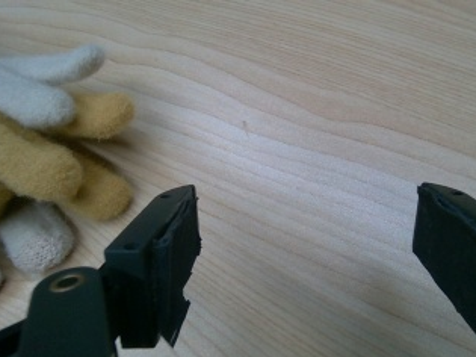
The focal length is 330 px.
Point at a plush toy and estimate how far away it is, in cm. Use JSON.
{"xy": [21, 162], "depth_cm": 12.2}
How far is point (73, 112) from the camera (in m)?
0.14
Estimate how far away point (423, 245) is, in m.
0.09
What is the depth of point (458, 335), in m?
0.11
